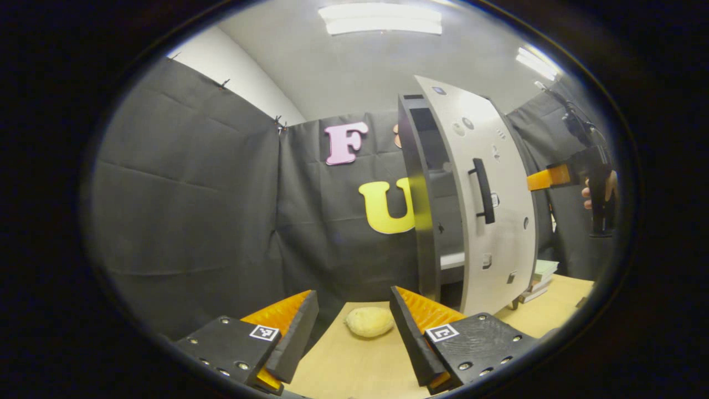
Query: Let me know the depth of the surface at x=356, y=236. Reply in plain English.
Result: I'd say 95.2 centimeters.
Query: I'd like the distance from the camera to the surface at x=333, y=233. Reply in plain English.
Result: Estimated at 97.3 centimeters.
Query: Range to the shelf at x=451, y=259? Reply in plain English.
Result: 48.1 centimeters from the camera.
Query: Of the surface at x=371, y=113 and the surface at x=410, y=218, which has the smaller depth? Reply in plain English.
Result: I'd say the surface at x=410, y=218.
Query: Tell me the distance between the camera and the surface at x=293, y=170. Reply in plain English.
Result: The surface at x=293, y=170 sits about 107.6 centimeters away.
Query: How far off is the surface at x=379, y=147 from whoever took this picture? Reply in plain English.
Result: About 105.0 centimeters.
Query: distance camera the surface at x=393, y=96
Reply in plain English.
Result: It's roughly 217.7 centimeters from the lens.
